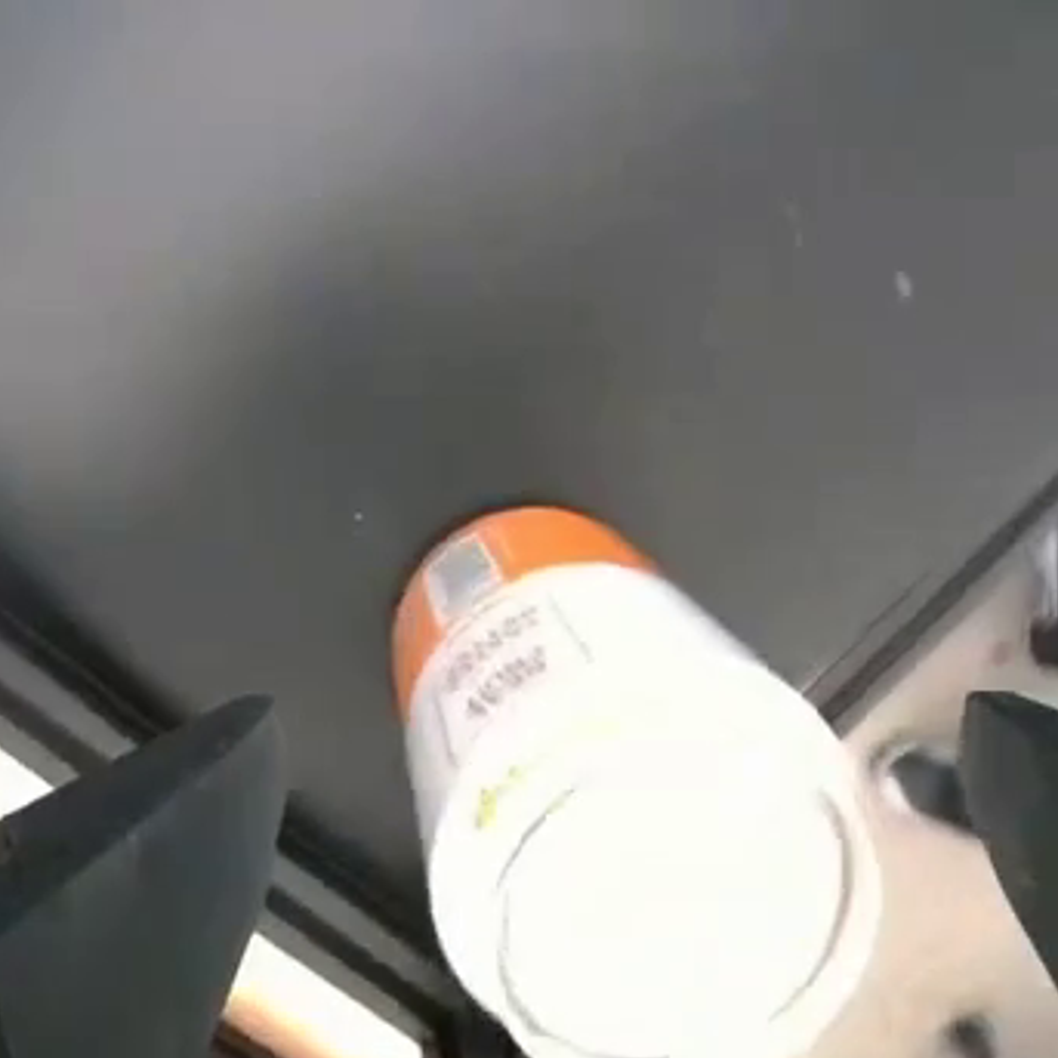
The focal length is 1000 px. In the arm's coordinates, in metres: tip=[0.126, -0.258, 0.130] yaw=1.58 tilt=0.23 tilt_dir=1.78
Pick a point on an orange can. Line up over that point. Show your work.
Orange can: at (599, 785)
Going straight down, the gripper lands at: (447, 474)
Error right in the picture ≈ 0.003 m
Error up in the picture ≈ -0.016 m
Picture right, in the arm's axes = (cos(yaw), sin(yaw)) = (cos(1.58), sin(1.58)) = (-0.009, 1.000)
Picture up, in the arm's axes = (-sin(yaw), cos(yaw)) = (-1.000, -0.009)
Move = error right × picture right + error up × picture up = 0.003 × (-0.009, 1.000) + (-0.016) × (-1.000, -0.009) = (0.016, 0.003) m
Target = tip + move = (0.126, -0.258) + (0.016, 0.003) = (0.142, -0.255) m
Length of the move = √(0.016² + 0.003²) = 0.016 m
Lined up before the move (within 0.02 m)? 0.016 < 0.02, so yes
